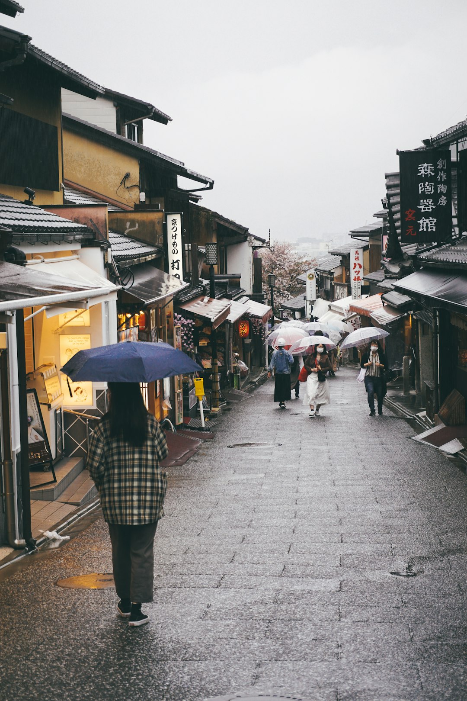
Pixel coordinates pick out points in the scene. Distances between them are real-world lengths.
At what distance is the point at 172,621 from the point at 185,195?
20.9m

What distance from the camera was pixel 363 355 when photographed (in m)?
22.7

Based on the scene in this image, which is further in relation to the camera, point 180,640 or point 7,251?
point 7,251

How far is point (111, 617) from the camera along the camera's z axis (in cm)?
624

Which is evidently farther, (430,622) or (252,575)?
(252,575)

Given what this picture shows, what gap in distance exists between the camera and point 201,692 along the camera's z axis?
4832 mm

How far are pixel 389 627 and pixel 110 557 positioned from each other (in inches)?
134

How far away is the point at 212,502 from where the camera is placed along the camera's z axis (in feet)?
35.5

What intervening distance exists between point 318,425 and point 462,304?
972 cm

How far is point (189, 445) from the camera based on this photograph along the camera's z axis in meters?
16.7

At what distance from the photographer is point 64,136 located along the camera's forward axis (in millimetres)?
19641

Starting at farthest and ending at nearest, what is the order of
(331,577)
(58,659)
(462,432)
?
1. (462,432)
2. (331,577)
3. (58,659)

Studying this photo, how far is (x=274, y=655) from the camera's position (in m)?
5.35

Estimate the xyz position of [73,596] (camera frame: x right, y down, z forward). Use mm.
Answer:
(-1410, 2173, 6793)

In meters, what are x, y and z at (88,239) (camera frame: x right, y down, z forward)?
(-2.24, -1.71, 11.87)

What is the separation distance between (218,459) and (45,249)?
20.7 ft

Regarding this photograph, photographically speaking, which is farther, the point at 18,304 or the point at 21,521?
the point at 21,521

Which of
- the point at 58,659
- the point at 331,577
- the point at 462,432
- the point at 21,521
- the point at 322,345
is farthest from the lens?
the point at 322,345

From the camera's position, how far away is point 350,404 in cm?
2491

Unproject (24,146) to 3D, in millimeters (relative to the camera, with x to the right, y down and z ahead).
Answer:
(-3387, -3303, 12500)

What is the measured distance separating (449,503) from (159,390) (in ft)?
29.8

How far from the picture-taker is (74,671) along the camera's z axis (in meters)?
5.20

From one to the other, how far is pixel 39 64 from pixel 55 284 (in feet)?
22.0
